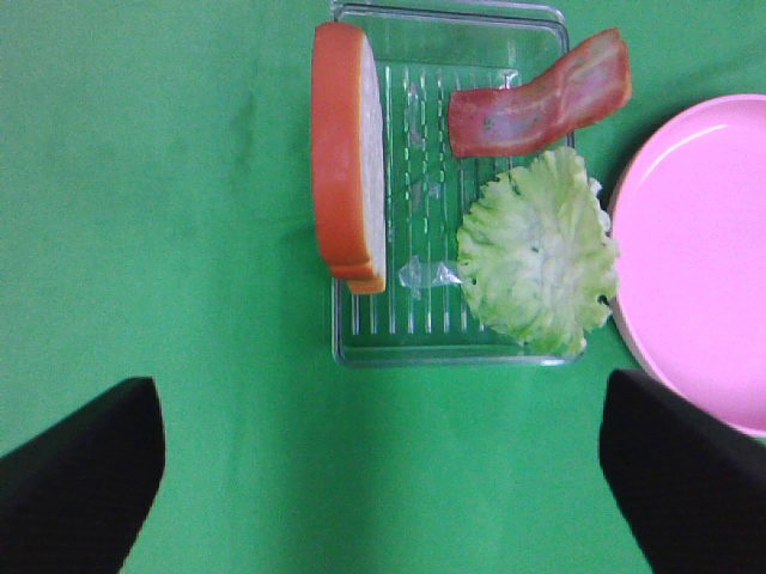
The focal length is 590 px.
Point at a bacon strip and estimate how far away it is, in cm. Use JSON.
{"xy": [496, 122], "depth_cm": 37.0}
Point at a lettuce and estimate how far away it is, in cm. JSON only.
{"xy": [535, 248], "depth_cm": 35.3}
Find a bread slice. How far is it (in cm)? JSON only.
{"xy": [347, 118], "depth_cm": 21.5}
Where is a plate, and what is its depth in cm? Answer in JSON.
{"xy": [687, 208], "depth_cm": 38.5}
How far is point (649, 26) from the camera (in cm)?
40.3
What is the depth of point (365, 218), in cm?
22.4
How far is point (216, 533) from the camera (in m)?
0.316
